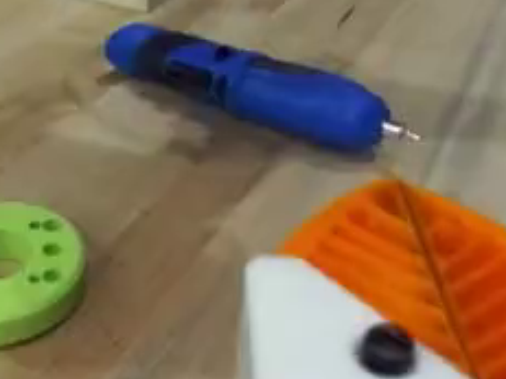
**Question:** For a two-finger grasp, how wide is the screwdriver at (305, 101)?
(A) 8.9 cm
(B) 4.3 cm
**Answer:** (B)

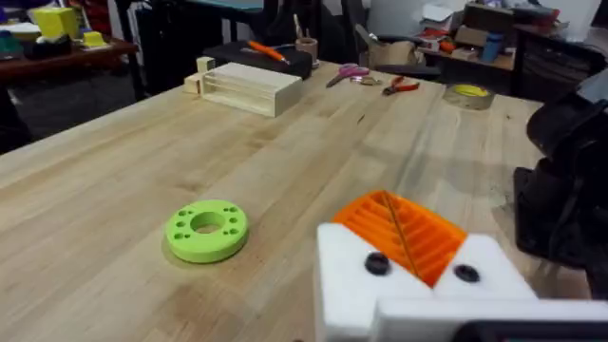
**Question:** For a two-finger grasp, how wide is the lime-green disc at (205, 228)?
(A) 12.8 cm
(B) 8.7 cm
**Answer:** (B)

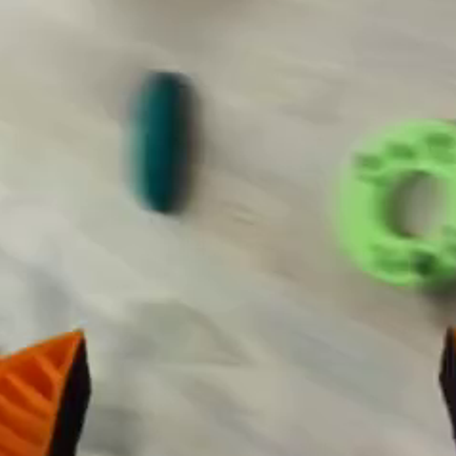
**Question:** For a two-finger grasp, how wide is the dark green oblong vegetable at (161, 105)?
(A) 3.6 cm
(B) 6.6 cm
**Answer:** (A)

